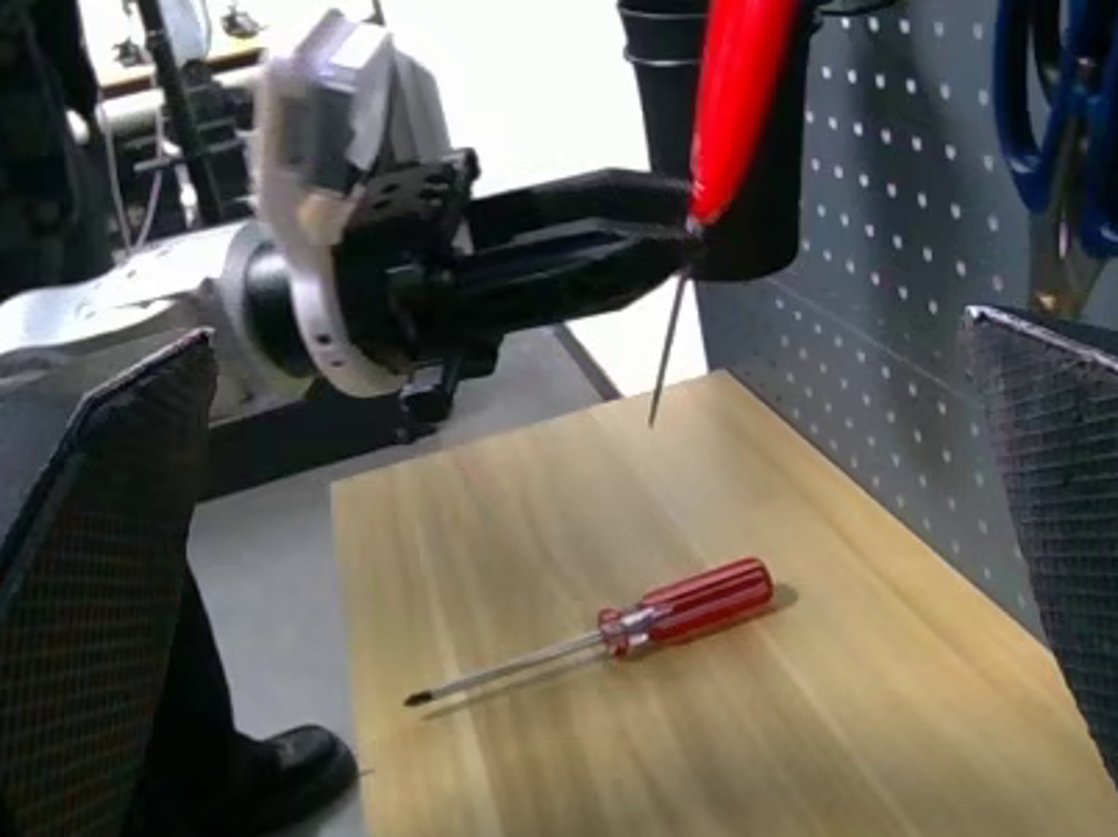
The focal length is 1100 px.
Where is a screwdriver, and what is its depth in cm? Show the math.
Location: (721, 596)
Edge pixels: (407, 704), (772, 579)
Size in the image = sqrt((772 - 407)^2 + (704 - 579)^2) = 386 px
Real size ≈ 18.6 cm
Distance = focal length * real size / size in the image = 1100 * 18.6 / 386 = 53.0 cm
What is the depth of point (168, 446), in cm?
8.9
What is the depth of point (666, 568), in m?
0.587
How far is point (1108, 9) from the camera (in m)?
0.292
